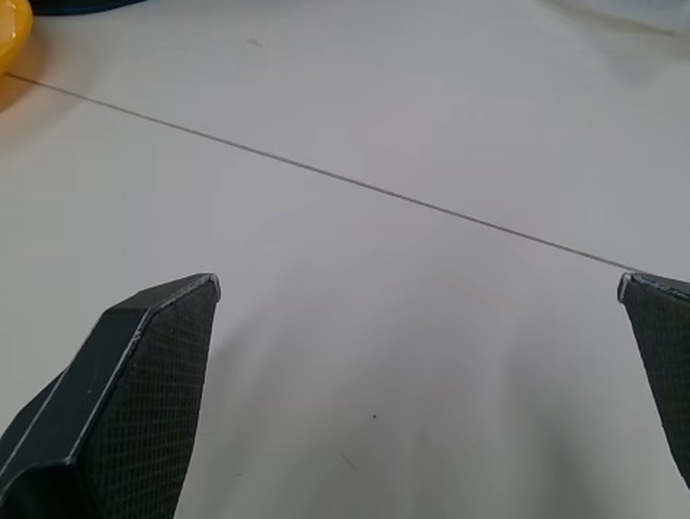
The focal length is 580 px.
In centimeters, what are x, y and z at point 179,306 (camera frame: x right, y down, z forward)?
(-2.4, 0.7, 8.3)

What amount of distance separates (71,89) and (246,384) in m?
0.19

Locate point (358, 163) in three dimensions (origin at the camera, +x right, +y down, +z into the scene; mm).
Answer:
(5, -38, 225)

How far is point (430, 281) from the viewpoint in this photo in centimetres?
17.5

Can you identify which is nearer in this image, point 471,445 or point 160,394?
point 160,394

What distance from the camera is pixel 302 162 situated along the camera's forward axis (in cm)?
22.2

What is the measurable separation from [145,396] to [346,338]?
89 mm

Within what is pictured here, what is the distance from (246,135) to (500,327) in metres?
0.13

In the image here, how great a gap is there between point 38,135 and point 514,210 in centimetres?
18.9

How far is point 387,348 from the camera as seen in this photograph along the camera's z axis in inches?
6.03

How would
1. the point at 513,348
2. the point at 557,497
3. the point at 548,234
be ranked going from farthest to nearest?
the point at 548,234 > the point at 513,348 > the point at 557,497

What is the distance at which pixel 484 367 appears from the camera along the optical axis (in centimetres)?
15.0

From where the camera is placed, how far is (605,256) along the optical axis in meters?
0.19

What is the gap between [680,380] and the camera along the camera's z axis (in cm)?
8.5

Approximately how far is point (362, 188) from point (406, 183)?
1.7cm

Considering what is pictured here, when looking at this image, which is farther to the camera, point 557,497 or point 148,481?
point 557,497

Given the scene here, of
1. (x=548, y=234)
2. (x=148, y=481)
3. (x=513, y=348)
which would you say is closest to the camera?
(x=148, y=481)

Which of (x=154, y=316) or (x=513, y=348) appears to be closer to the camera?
(x=154, y=316)

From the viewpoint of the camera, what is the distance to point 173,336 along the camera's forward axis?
0.260 feet

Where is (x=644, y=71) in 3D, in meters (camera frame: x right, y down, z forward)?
(0.169, -0.106, 0.326)

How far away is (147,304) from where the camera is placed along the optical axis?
3.01 inches

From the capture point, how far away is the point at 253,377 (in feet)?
0.47

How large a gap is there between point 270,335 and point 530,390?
68 millimetres
